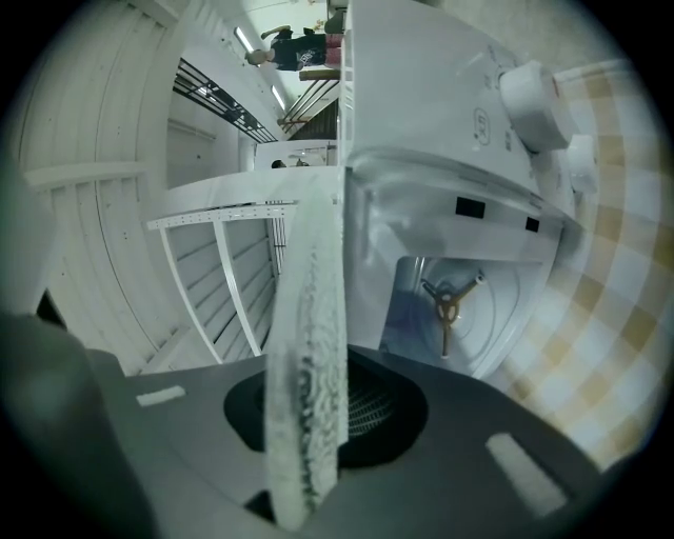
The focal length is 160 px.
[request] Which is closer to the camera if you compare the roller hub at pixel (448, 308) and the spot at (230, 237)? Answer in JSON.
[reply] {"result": "roller hub at pixel (448, 308)"}
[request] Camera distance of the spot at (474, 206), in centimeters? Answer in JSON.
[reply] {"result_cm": 7.2}
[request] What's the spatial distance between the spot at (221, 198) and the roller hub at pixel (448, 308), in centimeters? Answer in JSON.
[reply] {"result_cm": 135.1}
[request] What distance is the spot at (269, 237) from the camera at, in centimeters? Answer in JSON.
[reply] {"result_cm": 120.5}
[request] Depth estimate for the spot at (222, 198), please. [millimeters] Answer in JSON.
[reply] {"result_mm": 943}
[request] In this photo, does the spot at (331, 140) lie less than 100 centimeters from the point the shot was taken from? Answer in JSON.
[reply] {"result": false}
